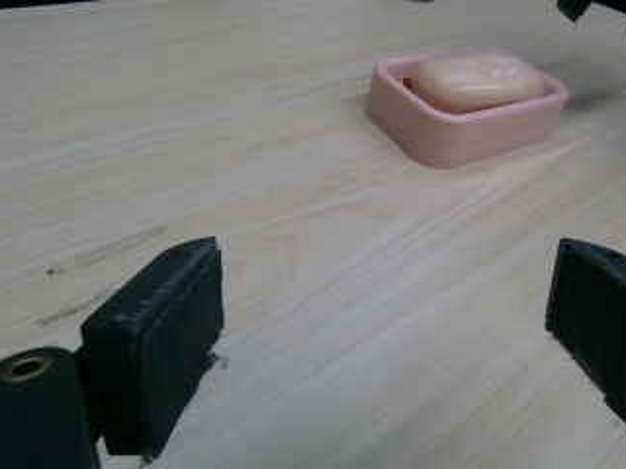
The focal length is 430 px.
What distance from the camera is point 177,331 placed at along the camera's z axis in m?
0.08

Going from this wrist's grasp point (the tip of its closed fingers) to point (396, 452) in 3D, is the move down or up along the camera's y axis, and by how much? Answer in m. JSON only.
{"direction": "down", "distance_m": 0.069}

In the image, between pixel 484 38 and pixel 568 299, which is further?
pixel 484 38

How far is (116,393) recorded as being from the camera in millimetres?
68

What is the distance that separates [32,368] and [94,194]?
0.18 meters

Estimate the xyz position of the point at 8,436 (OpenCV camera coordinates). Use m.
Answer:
(-0.035, 0.024, 0.053)

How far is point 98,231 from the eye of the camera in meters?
0.21

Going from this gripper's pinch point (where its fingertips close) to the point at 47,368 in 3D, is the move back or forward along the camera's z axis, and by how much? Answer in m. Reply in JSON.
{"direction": "back", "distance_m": 0.047}

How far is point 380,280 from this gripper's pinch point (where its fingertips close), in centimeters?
8.8

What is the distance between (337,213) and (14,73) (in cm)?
24.8

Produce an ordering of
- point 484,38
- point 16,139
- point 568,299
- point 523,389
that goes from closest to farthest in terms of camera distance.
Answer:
point 568,299 < point 523,389 < point 16,139 < point 484,38

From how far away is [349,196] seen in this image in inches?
9.32

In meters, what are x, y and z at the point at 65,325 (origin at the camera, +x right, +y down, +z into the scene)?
(-0.097, 0.036, 0.175)

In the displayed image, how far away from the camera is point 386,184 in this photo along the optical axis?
24.6cm

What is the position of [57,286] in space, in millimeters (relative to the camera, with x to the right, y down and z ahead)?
(-107, 22, 188)

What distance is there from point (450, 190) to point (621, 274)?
179 millimetres

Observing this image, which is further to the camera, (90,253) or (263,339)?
(90,253)

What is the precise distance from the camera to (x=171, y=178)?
0.783 ft

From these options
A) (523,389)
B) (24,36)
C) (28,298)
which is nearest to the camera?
(523,389)

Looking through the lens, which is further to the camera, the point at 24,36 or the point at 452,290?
the point at 24,36

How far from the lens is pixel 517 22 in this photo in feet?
1.48

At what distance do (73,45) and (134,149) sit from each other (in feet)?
0.49

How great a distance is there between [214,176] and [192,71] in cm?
12.5

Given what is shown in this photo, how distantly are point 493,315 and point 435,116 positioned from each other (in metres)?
0.12

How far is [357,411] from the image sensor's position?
156 millimetres

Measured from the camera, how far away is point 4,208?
0.714ft

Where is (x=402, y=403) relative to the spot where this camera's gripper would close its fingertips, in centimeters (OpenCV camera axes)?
(1.5, 5.7, 4.6)
